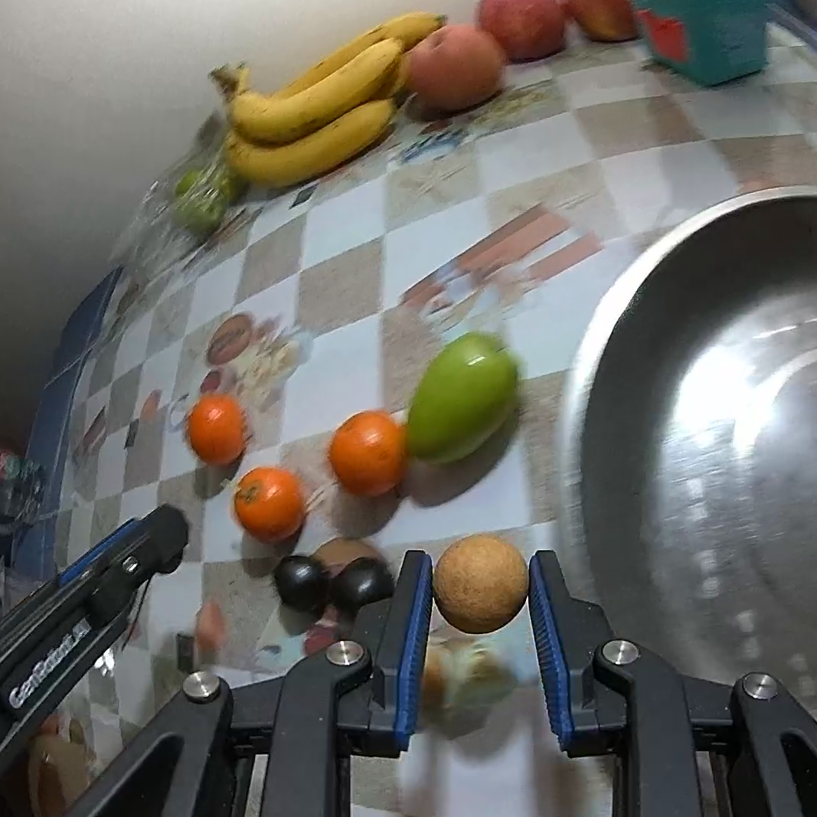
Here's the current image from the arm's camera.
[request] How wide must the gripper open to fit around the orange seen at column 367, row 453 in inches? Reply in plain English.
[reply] Something like 1.3 inches.
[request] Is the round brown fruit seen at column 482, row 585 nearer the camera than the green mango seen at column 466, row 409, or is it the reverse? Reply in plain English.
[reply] The round brown fruit sits closer.
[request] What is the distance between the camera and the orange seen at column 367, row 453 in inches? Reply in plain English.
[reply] The depth is 7.2 inches.
